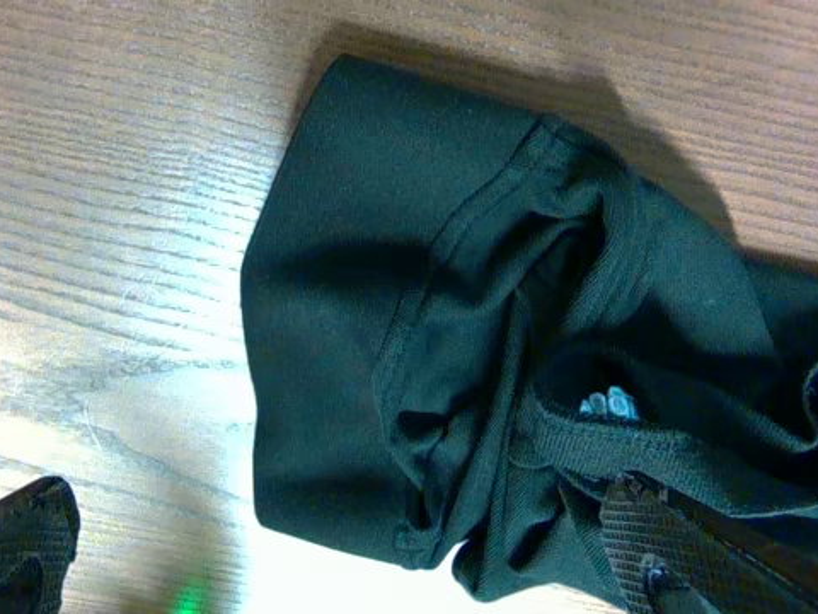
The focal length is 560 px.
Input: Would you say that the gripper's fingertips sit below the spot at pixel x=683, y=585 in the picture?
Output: No
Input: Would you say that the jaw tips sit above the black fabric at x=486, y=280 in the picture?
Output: No
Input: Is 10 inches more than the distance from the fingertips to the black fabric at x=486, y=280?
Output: Yes
